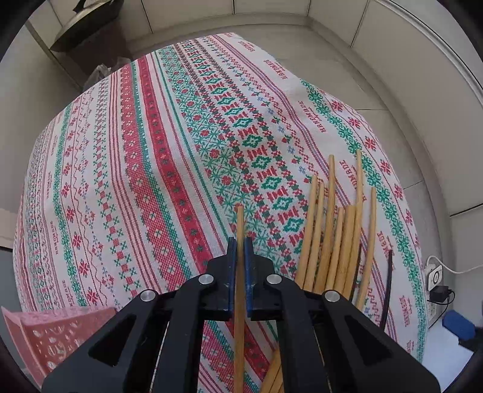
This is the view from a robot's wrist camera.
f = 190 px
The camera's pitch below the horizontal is 77 degrees.
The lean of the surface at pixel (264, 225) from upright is 90 degrees.
